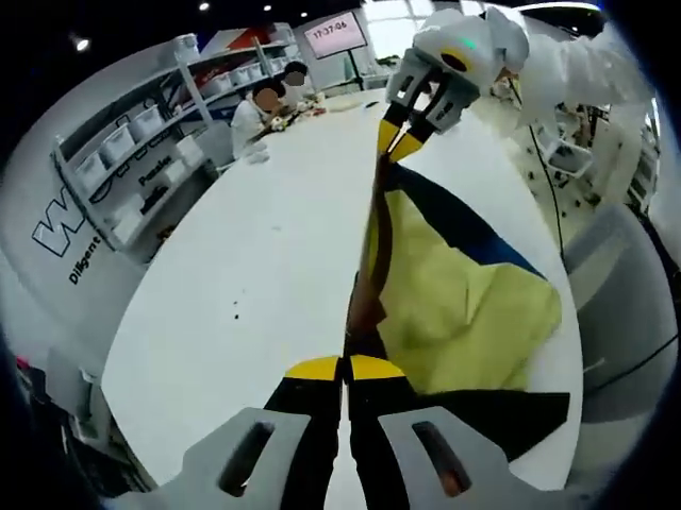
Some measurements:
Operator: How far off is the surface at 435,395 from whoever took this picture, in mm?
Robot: 209 mm.
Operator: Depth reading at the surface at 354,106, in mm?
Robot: 1107 mm.
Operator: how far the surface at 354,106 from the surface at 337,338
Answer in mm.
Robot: 1266 mm.
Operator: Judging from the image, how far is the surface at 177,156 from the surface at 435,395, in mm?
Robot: 2553 mm.
